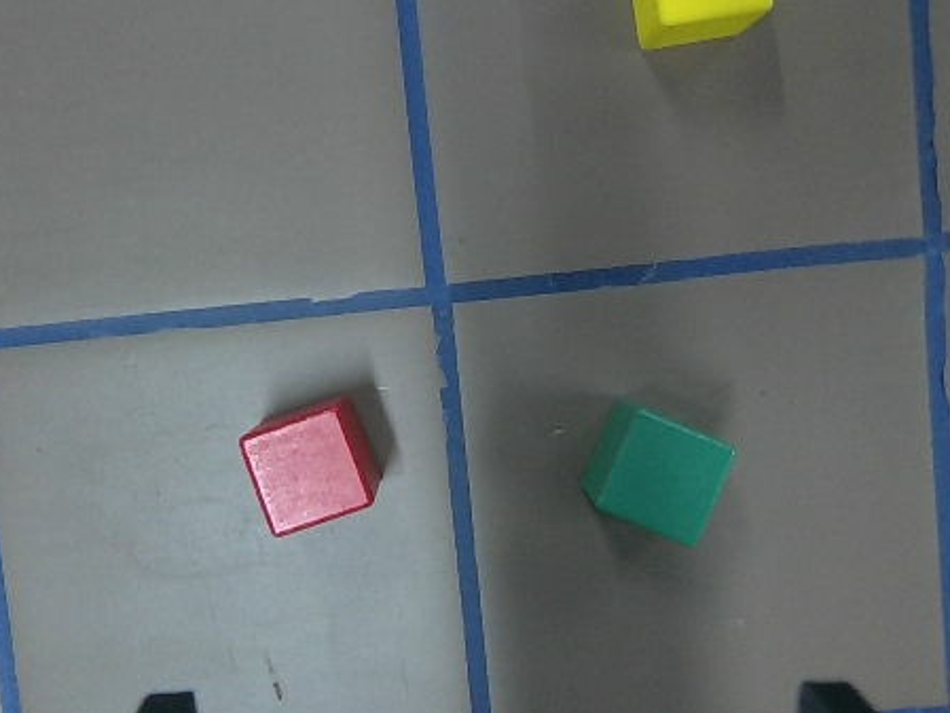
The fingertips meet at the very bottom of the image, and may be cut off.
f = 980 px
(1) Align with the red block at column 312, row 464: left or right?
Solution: Left.
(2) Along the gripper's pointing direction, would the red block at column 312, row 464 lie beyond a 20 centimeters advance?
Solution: yes
